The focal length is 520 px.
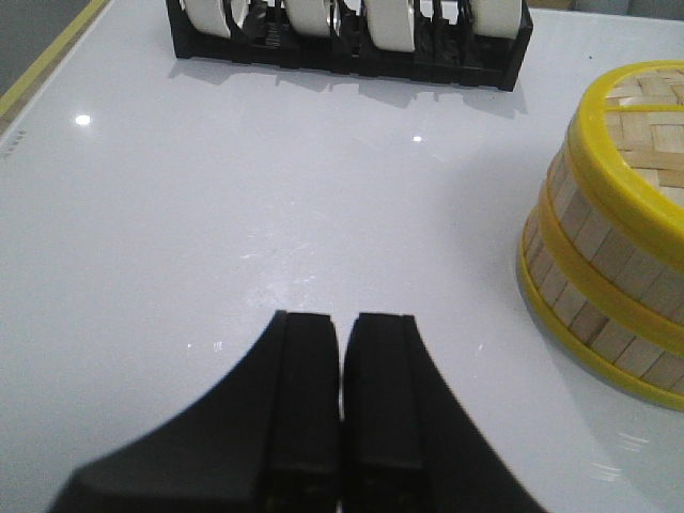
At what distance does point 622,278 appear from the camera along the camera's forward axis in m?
0.322

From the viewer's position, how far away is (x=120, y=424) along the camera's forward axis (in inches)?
13.11

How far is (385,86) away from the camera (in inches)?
24.23

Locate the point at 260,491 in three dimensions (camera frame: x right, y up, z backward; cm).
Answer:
(-1.1, -3.3, -6.7)

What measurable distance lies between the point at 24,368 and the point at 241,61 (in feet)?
1.353

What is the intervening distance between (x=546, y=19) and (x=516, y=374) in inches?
22.85

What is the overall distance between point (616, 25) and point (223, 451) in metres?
0.857

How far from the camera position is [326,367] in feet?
0.314

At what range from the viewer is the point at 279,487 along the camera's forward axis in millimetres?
74

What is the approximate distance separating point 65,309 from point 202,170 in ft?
0.572

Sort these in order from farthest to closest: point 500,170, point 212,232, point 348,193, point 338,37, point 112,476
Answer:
1. point 338,37
2. point 500,170
3. point 348,193
4. point 212,232
5. point 112,476

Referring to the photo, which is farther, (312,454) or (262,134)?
(262,134)

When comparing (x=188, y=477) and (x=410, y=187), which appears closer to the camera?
(x=188, y=477)

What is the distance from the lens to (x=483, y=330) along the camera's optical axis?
396mm

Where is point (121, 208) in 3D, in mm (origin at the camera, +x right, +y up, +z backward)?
(-193, 21, -459)

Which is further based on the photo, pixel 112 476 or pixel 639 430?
pixel 639 430

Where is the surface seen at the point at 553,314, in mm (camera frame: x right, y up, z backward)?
(154, -60, -387)

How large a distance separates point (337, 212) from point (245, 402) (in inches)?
15.44

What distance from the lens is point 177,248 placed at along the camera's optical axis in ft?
1.419

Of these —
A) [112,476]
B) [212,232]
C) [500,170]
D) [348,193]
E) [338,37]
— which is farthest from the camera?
[338,37]

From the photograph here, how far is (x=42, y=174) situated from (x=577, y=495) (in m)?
0.495

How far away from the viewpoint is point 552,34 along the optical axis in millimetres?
725

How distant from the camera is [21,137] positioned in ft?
1.697
